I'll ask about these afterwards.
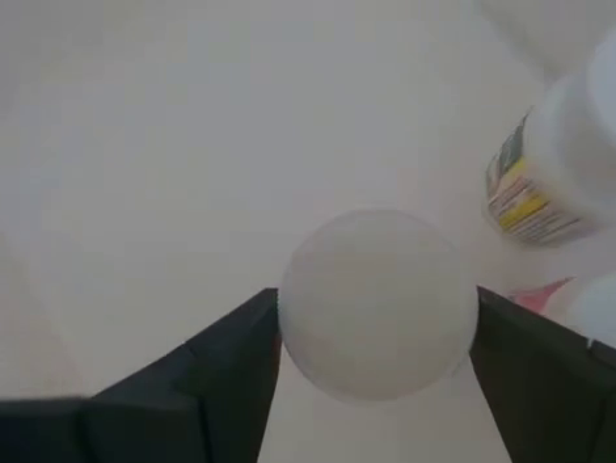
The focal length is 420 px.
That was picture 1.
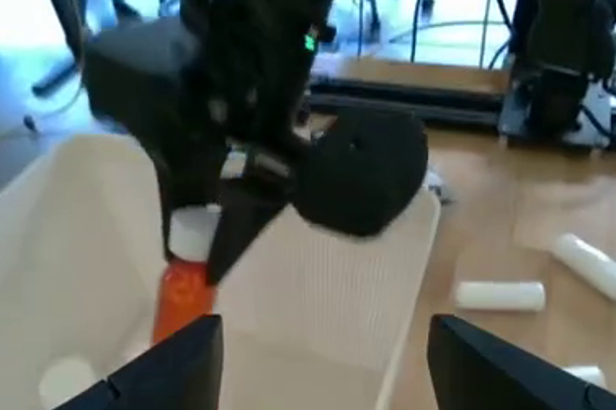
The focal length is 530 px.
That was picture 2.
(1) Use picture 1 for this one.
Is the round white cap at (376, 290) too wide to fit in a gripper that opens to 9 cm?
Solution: no
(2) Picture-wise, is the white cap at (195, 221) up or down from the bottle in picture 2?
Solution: up
